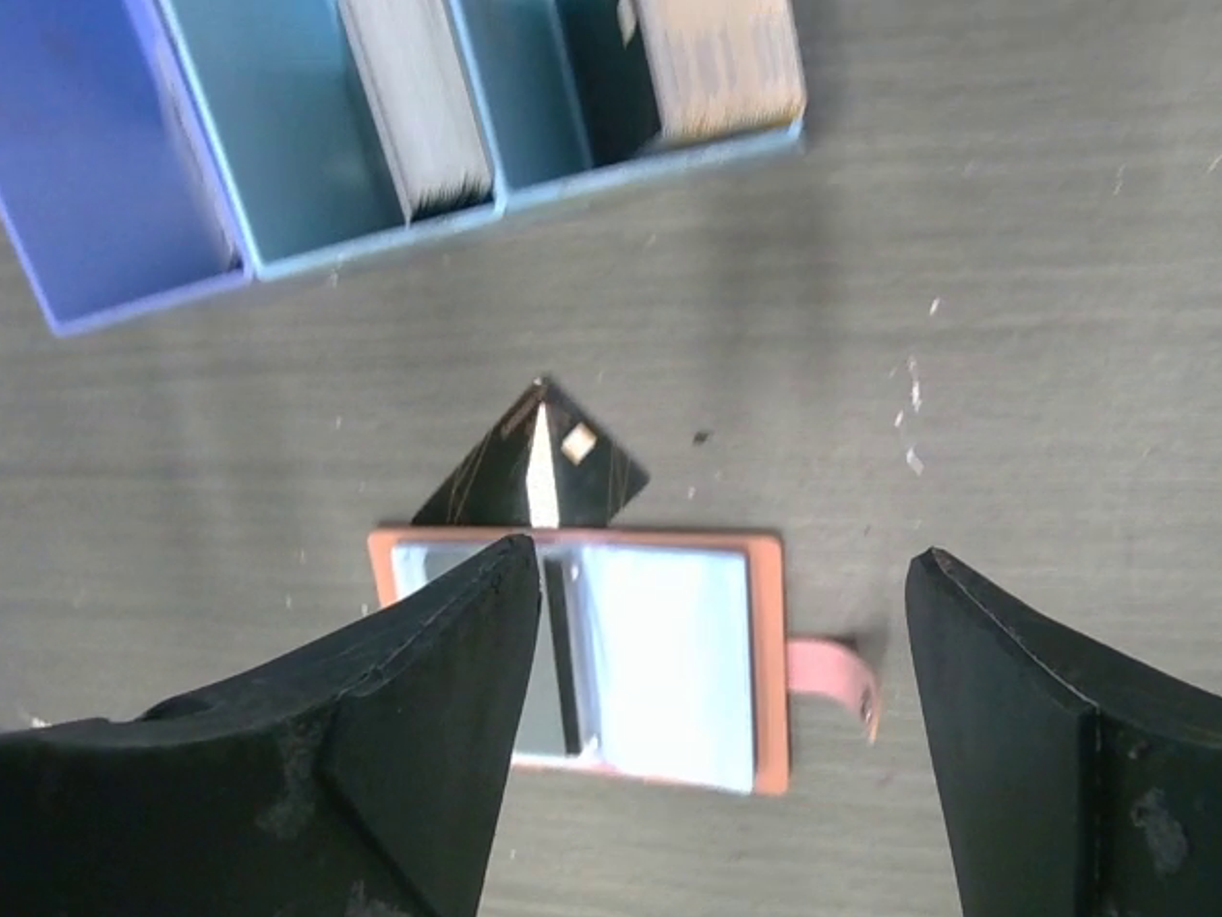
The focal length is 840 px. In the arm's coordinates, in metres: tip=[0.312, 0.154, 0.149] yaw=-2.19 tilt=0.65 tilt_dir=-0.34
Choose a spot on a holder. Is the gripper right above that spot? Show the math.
Holder: pixel (677, 656)
Going straight down, the gripper lands at: (813, 410)
Gap right in the image ≈ -0.047 m
Gap up in the image ≈ -0.094 m
Image right, in the arm's axes = (cos(yaw), sin(yaw)) = (cos(-2.19), sin(-2.19)) = (-0.580, -0.814)
Image up, in the arm's axes = (-sin(yaw), cos(yaw)) = (0.814, -0.580)
Move = gap right × image right + gap up × image up = -0.047 × (-0.580, -0.814) + (-0.094) × (0.814, -0.580) = (-0.049, 0.093) m
New position = tip + move = (0.312, 0.154) + (-0.049, 0.093) = (0.263, 0.247) m
Distance to move = √((-0.049)² + 0.093²) = 0.105 m
Lined up (within 0.02 m)? 0.105 ≥ 0.02, so no
